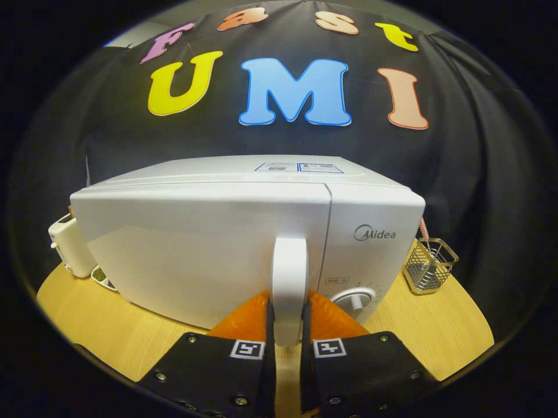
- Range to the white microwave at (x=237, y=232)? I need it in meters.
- 0.121 meters
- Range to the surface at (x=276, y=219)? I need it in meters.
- 0.115 meters
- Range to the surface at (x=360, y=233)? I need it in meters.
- 0.115 meters
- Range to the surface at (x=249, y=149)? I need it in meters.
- 0.561 meters
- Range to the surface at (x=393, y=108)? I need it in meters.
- 0.441 meters
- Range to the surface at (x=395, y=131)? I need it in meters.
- 0.471 meters
